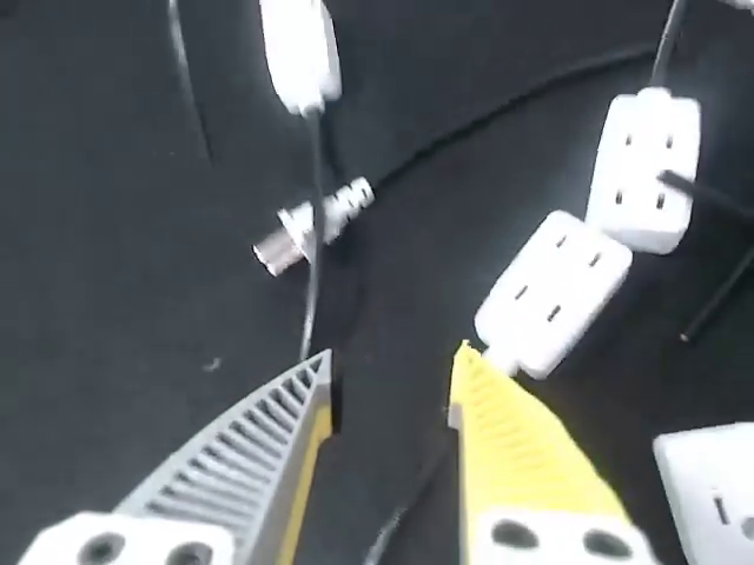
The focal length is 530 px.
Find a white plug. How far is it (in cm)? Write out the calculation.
Location: (653, 128)
Edge pixels: (632, 248), (659, 88)
Size in pixels = √((659 − 632)² + (248 − 88)²) = 162 px
True size ≈ 5.4 cm
Distance = focal length × true size / size in pixels = 530 × 5.4 / 162 = 17.7 cm
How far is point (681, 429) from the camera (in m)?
0.161
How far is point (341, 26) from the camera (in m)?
0.247
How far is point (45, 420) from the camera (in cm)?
23.3
